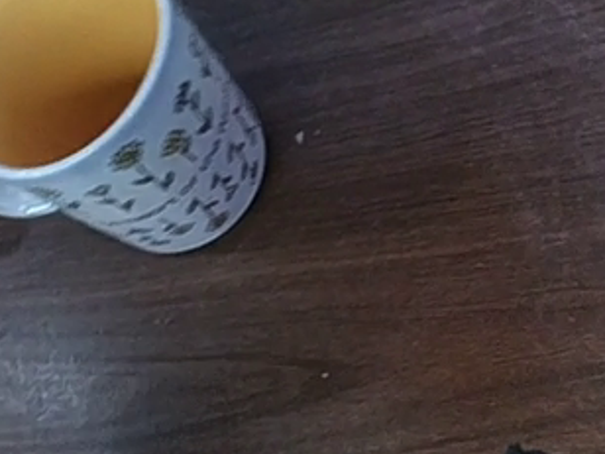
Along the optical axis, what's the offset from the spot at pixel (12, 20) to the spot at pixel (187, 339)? 0.070 meters
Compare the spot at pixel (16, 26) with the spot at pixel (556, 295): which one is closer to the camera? the spot at pixel (16, 26)
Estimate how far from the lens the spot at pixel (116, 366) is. 0.295 meters
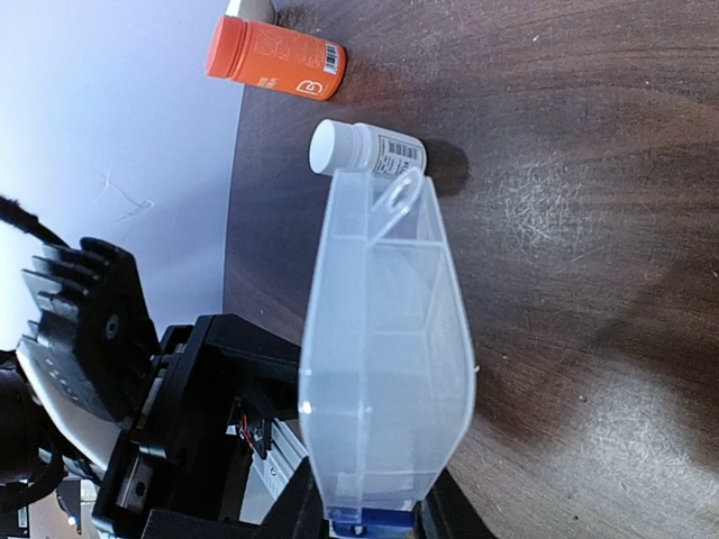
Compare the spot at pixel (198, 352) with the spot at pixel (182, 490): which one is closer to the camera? the spot at pixel (182, 490)
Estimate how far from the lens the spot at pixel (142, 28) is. 0.491 meters
